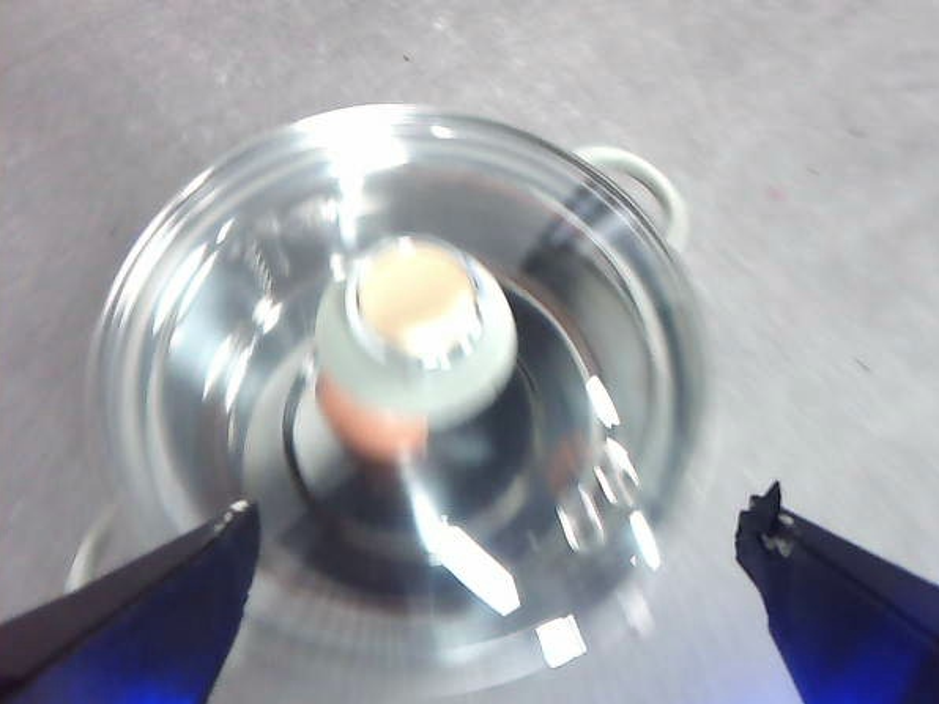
Is the egg at (369, 422) within a radius of 10 inches around the gripper fingertips? Yes or no?
Yes.
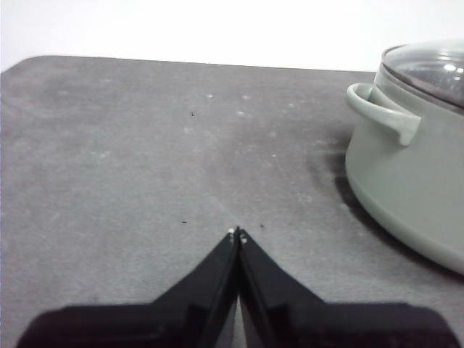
Is the pot at (410, 174) within a radius of 3.4 inches around the gripper fingertips? Yes or no?
No.
